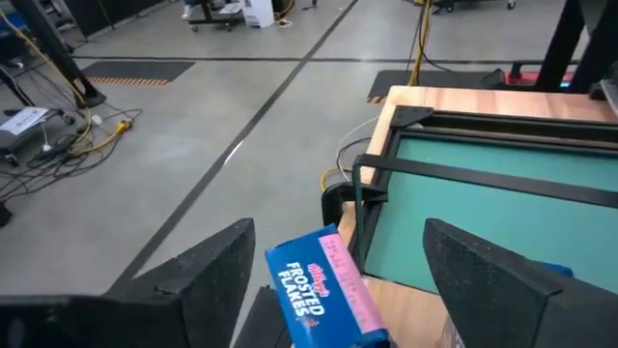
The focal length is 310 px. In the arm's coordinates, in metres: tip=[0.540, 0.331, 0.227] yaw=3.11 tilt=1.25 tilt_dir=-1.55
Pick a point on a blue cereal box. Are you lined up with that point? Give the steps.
Blue cereal box: at (333, 320)
Where the gripper would land if lowered straight down: (352, 300)
Gap right in the picture ≈ -0.009 m
Gap up in the picture ≈ -0.007 m
Picture right, in the arm's axes = (cos(yaw), sin(yaw)) = (cos(3.11), sin(3.11)) = (-1.000, 0.032)
Picture up, in the arm's axes = (-sin(yaw), cos(yaw)) = (-0.032, -1.000)
Move = gap right * picture right + gap up * picture up = -0.009 * (-1.000, 0.032) + (-0.007) * (-0.032, -1.000) = (0.009, 0.007) m
New position = tip + move = (0.540, 0.331) + (0.009, 0.007) = (0.549, 0.338) m
Distance to move = sqrt(0.009^2 + 0.007^2) = 0.011 m
Lined up (within 0.02 m)? 0.011 < 0.02, so yes
